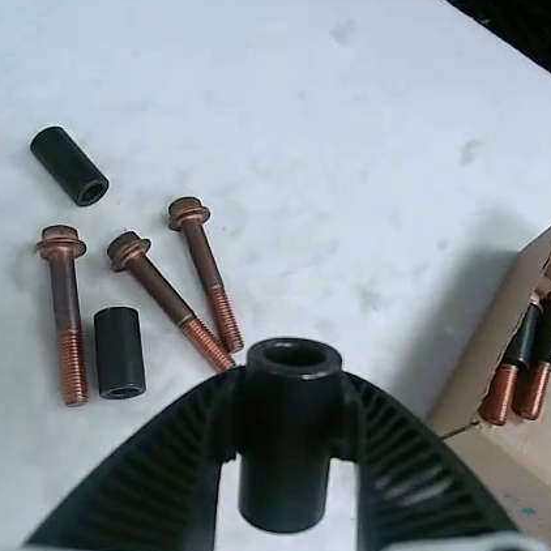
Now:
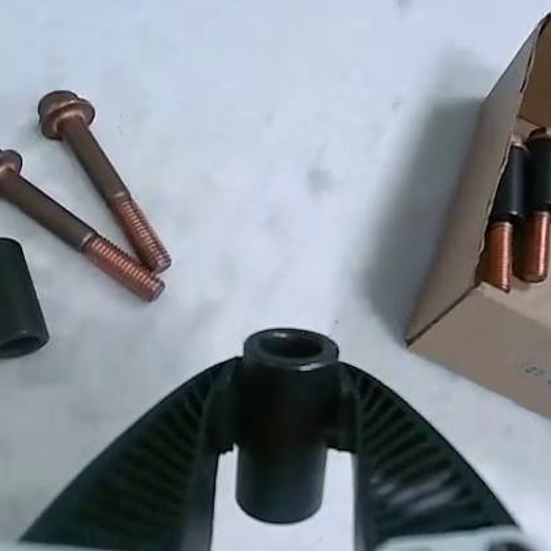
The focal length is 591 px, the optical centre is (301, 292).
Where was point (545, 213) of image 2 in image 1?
[547, 363]
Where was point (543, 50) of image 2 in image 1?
out of view
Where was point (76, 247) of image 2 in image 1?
[177, 322]
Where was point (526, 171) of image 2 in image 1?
[537, 327]
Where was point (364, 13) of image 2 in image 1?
[432, 163]
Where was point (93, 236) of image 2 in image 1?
[191, 317]
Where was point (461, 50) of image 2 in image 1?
[506, 207]
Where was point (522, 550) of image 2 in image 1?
on the gripper
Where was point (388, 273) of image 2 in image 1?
[411, 388]
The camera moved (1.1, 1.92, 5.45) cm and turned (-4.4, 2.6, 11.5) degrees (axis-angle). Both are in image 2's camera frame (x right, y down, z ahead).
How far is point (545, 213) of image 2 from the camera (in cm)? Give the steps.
In image 1: (547, 363)
Lens distortion: small
Corrected for the turn = (547, 363) rotated by (4.4, -2.6, -11.5) degrees = (520, 270)
Shift in y = 270 - 213 = 57 px
Pixels from centre = 270 - 292 = -22 px
Depth = (focal length * move down - pixels from centre * move ahead) / shift = (591 * 1.92 - (-22) * 5.45) / 57 = (1134.72 - (-119.9)) / 57 = 1254.62 / 57 = 22.0 cm
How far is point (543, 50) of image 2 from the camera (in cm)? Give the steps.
In image 1: out of view, so can't triangulate
Estimated depth: about 22.5 cm
